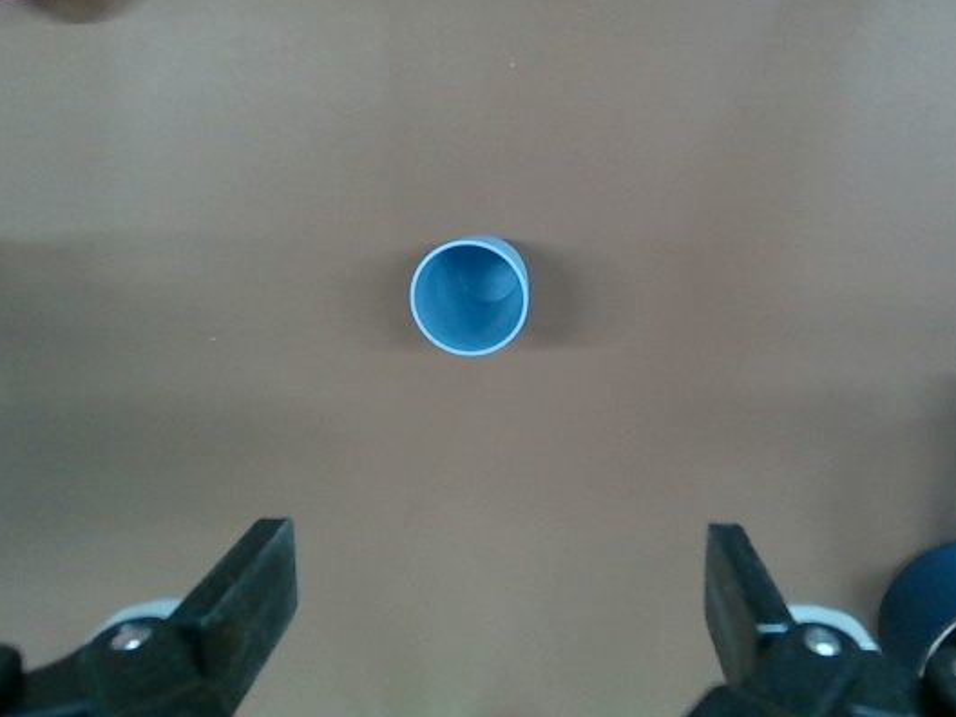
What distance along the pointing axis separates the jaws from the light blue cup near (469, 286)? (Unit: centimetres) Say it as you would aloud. forty-one centimetres
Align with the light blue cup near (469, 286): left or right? left
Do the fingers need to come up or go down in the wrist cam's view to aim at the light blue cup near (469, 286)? up
